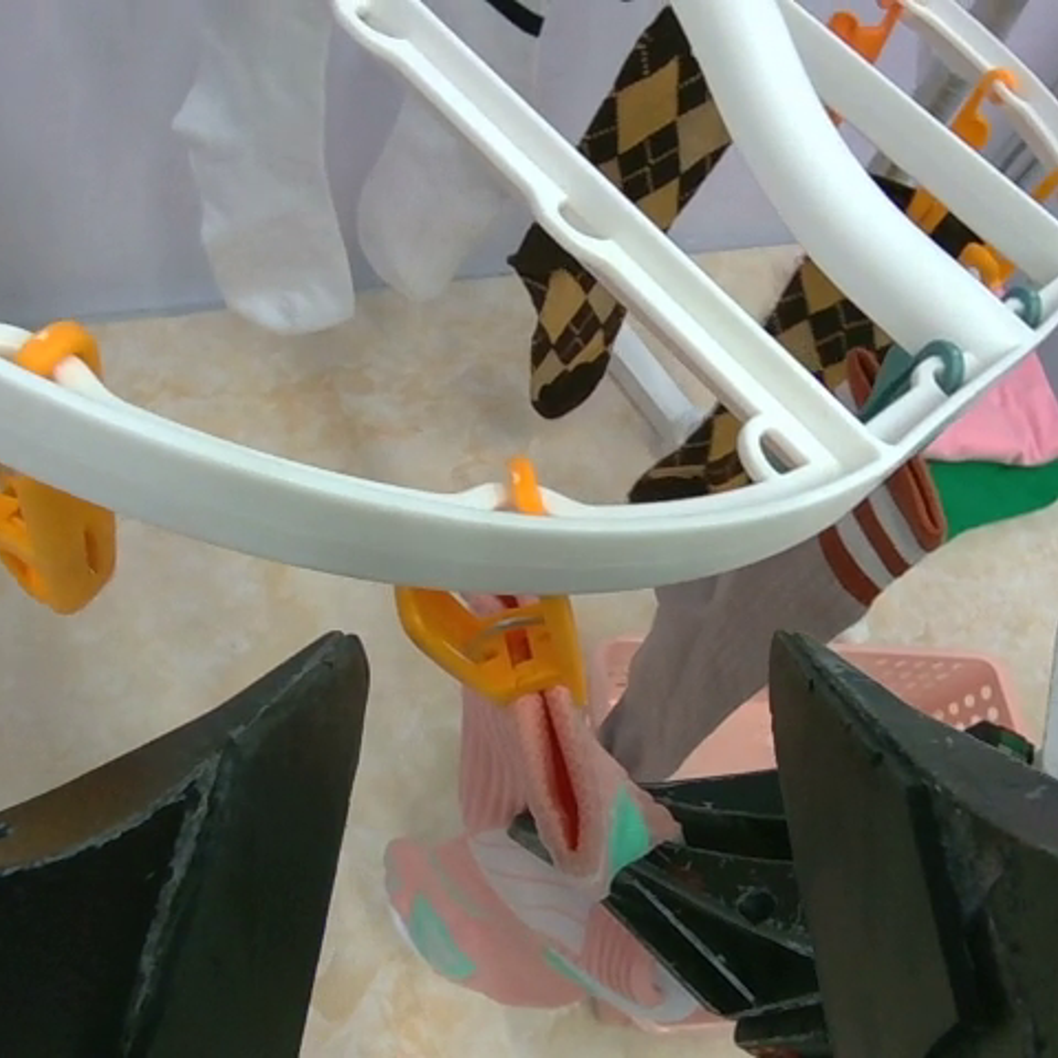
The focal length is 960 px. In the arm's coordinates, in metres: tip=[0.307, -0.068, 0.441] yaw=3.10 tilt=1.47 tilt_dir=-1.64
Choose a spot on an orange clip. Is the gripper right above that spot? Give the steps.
Orange clip: at (503, 651)
Spot straight below the gripper: (562, 652)
Error right in the image ~ -0.007 m
Error up in the image ~ 0.006 m
Image right, in the arm's axes = (cos(yaw), sin(yaw)) = (cos(3.10), sin(3.10)) = (-0.999, 0.042)
Image up, in the arm's axes = (-sin(yaw), cos(yaw)) = (-0.042, -0.999)
Move = error right * image right + error up * image up = -0.007 * (-0.999, 0.042) + 0.006 * (-0.042, -0.999) = (0.007, -0.006) m
Goal = tip + move = (0.307, -0.068) + (0.007, -0.006) = (0.314, -0.074) m
Length of the move = sqrt(0.007**2 + (-0.006)**2) = 0.009 m
Lined up (within 0.02 m)? 0.009 < 0.02, so yes
